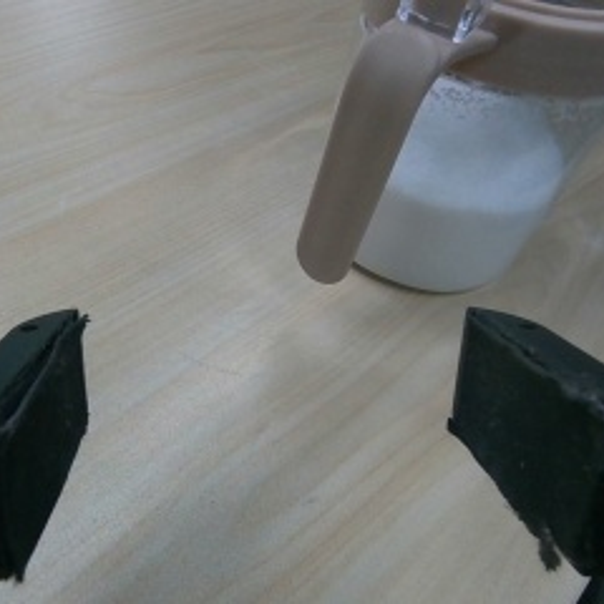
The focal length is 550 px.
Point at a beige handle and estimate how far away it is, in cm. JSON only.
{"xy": [403, 56], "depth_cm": 11.9}
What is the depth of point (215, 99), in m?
0.267
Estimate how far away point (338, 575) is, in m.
0.132
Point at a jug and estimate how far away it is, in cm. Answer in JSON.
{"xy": [494, 81], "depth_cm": 13.2}
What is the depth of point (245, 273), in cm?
19.5
